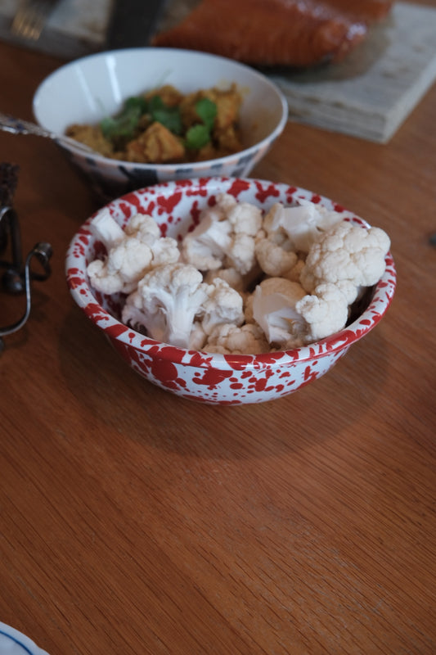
the red splatter enamel bowl at x=201, y=364 width (real) = 13 cm
which farther the fresh herb garnish at x=163, y=117 vs the red splatter enamel bowl at x=201, y=364 = the fresh herb garnish
max dimension of the blue and white ceramic bowl at x=141, y=74 = 17 cm
estimated depth of the curry dish = 58 cm
the fresh herb garnish at x=163, y=117 measured length = 7 cm
Euclidean the cauliflower floret at x=346, y=256–the red splatter enamel bowl at x=201, y=364 = 9 cm
